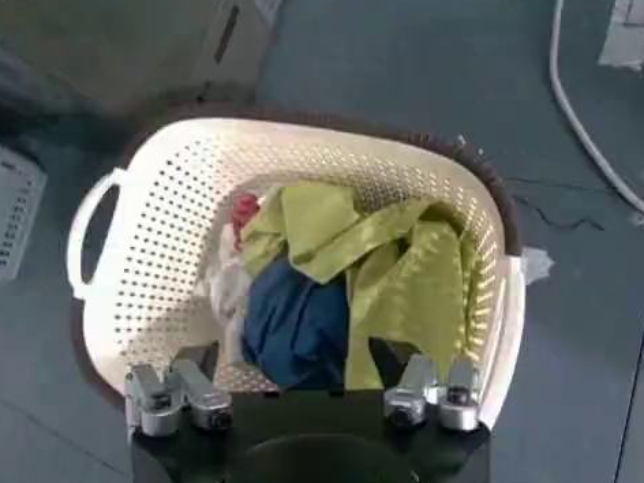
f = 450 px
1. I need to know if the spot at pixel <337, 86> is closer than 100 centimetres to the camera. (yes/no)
Yes
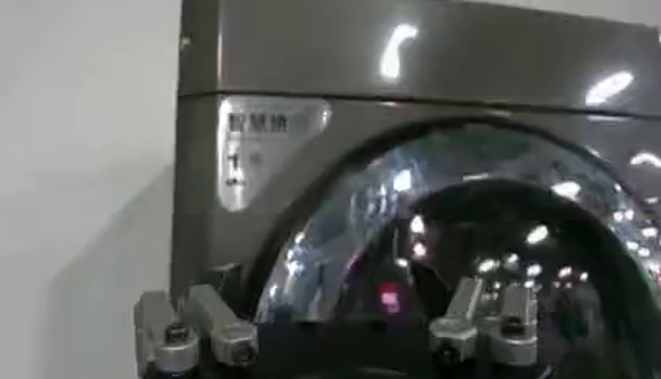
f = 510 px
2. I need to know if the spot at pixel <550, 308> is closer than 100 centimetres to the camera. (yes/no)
Yes
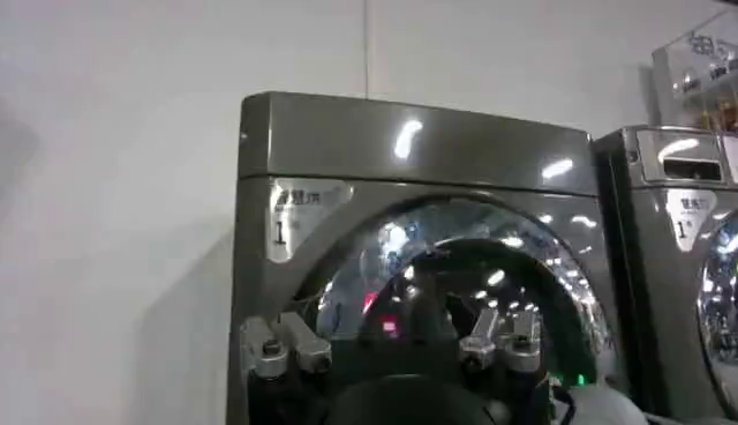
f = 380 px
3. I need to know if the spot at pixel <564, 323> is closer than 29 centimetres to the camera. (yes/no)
No
